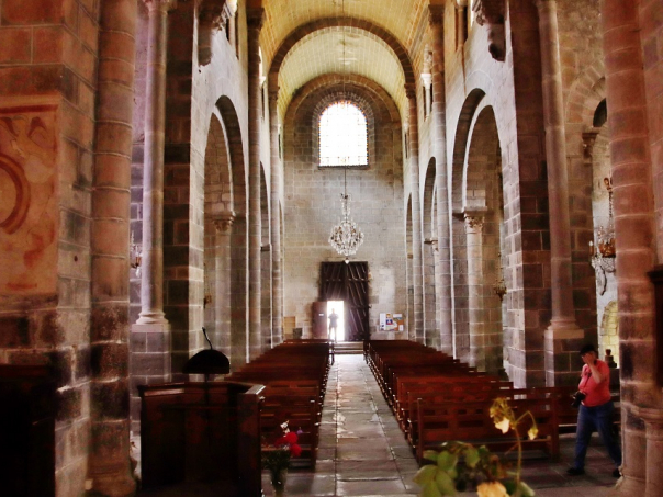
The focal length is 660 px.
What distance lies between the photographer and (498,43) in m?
11.2

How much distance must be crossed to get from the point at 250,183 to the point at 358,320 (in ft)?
36.4

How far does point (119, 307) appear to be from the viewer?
599cm

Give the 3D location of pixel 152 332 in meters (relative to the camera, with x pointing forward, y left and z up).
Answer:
(9.29, 2.50, -1.18)

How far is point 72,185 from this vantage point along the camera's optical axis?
17.9 ft

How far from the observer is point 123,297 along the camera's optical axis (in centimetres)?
606

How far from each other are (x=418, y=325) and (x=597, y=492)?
1551 cm

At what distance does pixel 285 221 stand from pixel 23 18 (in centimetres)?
2159

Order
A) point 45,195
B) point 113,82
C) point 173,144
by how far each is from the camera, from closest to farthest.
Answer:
point 45,195
point 113,82
point 173,144

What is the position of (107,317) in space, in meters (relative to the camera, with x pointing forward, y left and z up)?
(5.89, 1.98, -0.61)

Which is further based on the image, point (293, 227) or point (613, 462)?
point (293, 227)

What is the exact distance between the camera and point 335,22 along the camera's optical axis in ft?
71.3

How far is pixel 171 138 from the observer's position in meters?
10.3

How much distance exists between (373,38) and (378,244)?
8.24 meters

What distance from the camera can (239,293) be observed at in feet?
50.0

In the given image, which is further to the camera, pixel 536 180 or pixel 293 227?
pixel 293 227

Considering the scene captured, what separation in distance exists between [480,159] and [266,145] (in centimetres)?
815

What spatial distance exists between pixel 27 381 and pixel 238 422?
1602 millimetres

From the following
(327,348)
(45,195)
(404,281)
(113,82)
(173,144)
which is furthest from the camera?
(404,281)

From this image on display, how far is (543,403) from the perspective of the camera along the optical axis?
744 centimetres

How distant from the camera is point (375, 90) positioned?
27266mm

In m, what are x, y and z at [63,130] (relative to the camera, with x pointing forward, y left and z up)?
(5.26, 2.11, 0.93)
